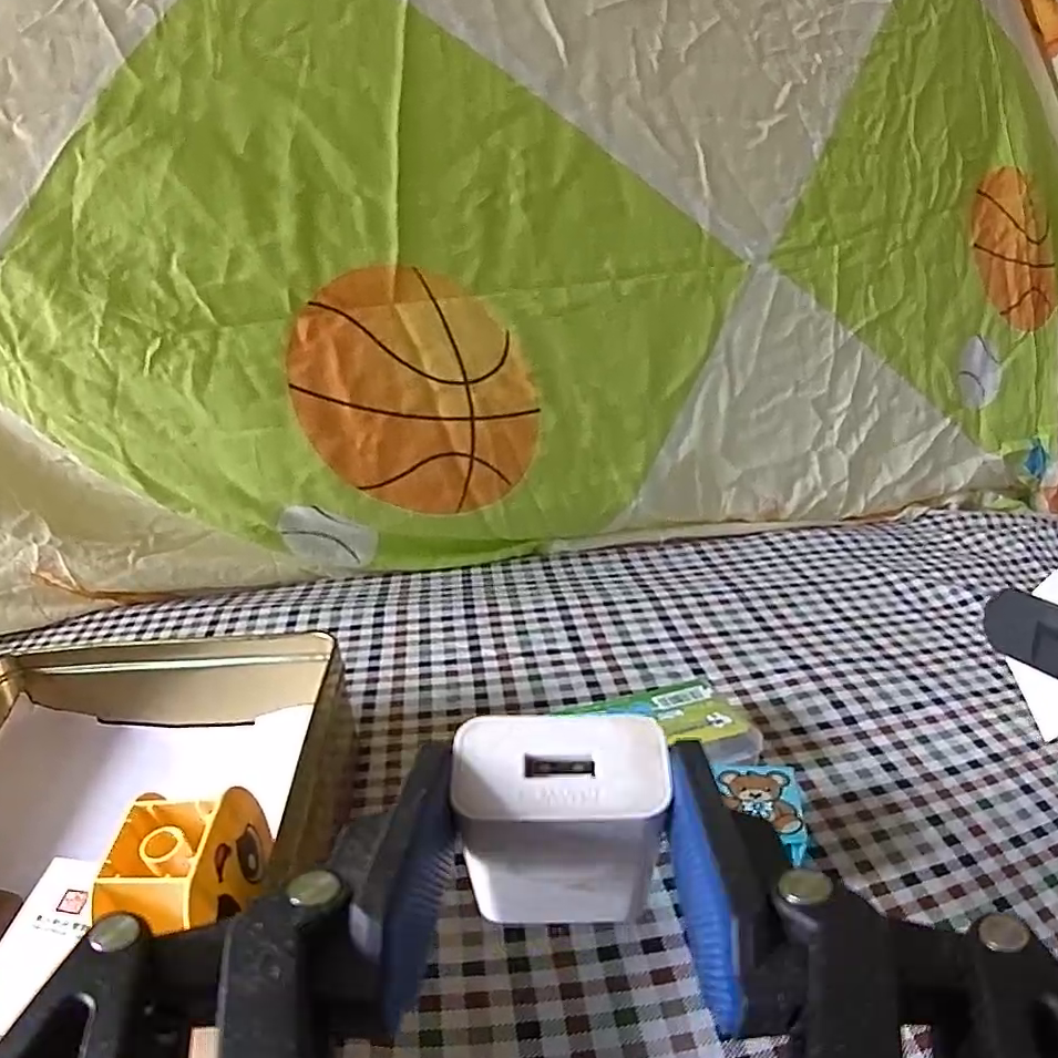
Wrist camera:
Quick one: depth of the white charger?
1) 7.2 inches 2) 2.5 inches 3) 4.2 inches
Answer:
3)
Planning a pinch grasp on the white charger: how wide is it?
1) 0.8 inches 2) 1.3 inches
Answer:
2)
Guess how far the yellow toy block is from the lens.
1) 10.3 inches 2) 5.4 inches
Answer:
2)
